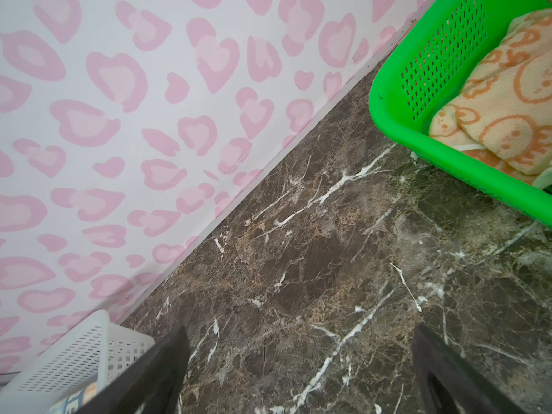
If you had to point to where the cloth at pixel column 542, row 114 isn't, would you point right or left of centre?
Left

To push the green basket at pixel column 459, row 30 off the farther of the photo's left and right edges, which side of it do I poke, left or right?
Right

